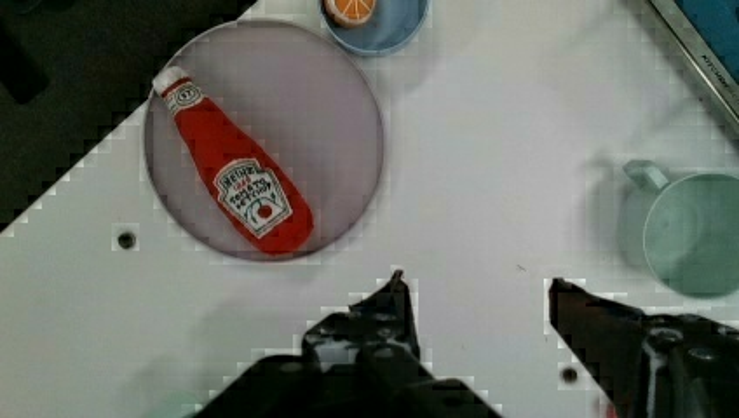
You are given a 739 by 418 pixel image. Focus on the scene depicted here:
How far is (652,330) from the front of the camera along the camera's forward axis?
12.5cm

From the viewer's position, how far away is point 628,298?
58.0cm

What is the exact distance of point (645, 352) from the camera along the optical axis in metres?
0.120

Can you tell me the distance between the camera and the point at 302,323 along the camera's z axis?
1.845ft

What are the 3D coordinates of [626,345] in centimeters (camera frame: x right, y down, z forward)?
(6.0, 3.4, 13.0)

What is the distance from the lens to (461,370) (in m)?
0.570

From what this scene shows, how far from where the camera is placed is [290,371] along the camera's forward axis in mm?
102

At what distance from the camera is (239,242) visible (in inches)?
20.94

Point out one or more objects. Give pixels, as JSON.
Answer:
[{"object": "plate", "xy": [340, 112]}]

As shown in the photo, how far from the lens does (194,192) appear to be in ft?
1.754

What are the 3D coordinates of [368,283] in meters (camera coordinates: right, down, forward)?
(-0.009, 0.083, 0.565)
